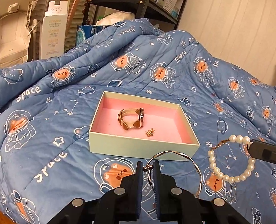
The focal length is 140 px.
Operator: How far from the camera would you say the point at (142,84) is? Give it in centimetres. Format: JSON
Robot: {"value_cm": 48.7}
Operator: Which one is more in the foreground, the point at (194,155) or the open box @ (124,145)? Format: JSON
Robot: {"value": "open box @ (124,145)"}
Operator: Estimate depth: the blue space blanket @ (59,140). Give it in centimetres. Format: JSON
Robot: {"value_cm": 22.8}
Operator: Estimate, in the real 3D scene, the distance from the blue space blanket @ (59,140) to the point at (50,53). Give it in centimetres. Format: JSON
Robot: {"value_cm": 50.7}
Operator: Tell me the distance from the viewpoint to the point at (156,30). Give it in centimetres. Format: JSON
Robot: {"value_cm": 79.7}
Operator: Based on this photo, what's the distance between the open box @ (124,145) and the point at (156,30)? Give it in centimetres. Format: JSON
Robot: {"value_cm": 84.3}
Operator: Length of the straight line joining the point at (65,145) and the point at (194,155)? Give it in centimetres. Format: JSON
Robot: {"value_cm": 27.0}
